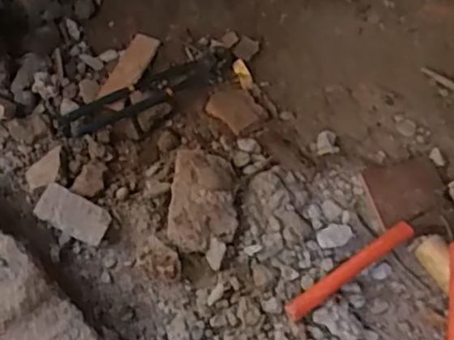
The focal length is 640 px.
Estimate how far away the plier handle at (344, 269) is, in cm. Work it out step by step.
Opposite edges: (287, 316), (410, 226)
Real span across the line of sight ≈ 14.8 cm
Span in pixels = sqrt((410 - 287)^2 + (316 - 226)^2) = 152 px
Distance = focal length * real span / span in pixels = 640 * 14.8 / 152 = 62.3 cm
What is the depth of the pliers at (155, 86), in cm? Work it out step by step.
Opposite edges: (62, 130), (232, 57)
Real span across the line of sight ≈ 21.8 cm
Span in pixels = sqrt((232 - 62)^2 + (130 - 57)^2) = 185 px
Distance = focal length * real span / span in pixels = 640 * 21.8 / 185 = 75.4 cm
